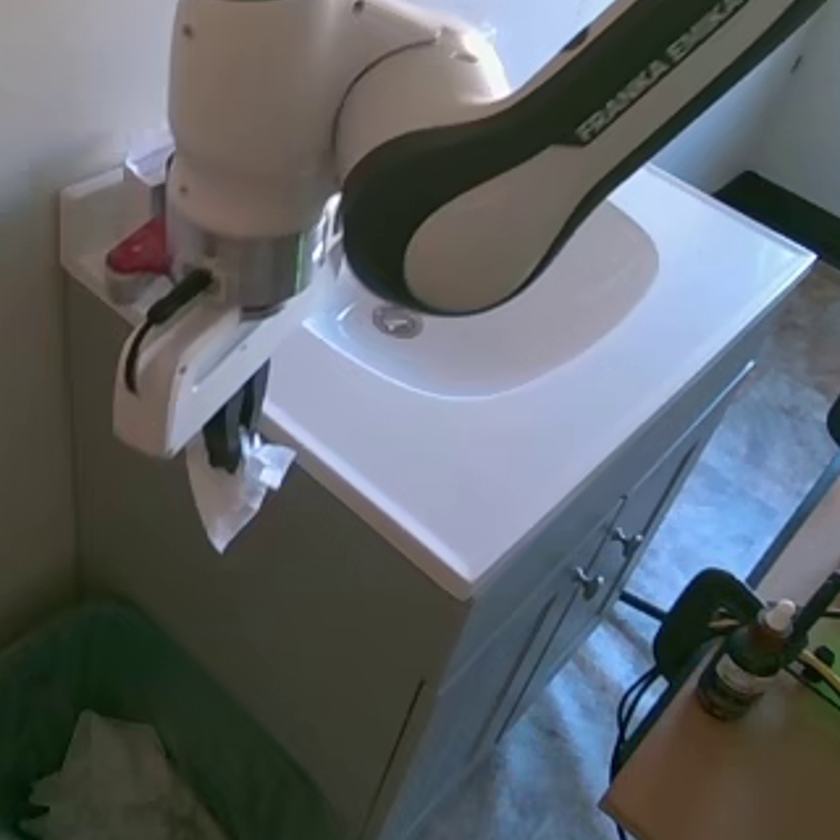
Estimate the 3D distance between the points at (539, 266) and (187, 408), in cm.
21.6
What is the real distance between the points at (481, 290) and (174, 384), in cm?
17.8
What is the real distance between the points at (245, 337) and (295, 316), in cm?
6.2
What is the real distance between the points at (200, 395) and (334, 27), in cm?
21.7
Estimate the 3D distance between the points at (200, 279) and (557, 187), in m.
0.205
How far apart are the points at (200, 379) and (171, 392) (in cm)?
2.9
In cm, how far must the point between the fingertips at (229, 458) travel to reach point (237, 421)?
5.3
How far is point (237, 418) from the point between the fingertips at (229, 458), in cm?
5.6
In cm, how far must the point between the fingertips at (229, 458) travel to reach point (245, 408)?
5.8
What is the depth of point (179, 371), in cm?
54.9
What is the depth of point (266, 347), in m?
0.641
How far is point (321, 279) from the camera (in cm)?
67.5
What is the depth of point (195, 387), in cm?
57.5
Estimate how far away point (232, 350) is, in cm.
59.8
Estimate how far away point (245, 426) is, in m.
0.688
